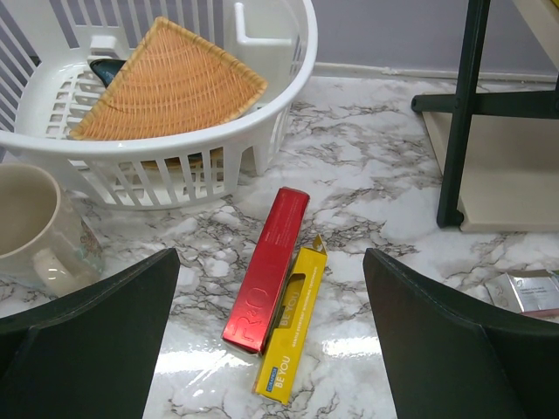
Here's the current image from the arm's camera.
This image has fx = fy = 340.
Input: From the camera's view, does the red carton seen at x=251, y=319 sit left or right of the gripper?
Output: Left
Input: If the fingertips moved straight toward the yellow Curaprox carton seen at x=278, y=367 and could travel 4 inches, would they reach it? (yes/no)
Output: No
